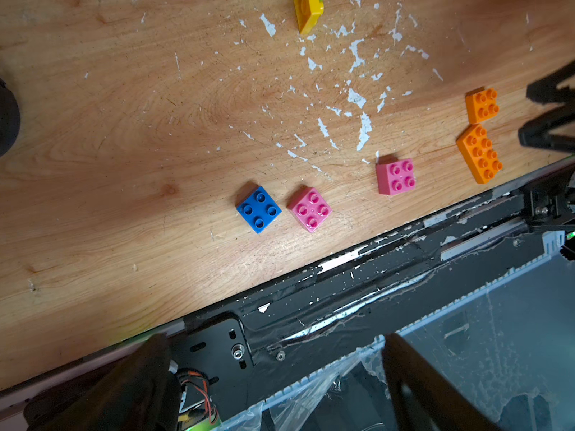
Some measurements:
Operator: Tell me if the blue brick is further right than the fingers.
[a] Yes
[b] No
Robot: b
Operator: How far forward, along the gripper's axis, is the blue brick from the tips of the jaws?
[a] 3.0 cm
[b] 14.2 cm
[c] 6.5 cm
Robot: b
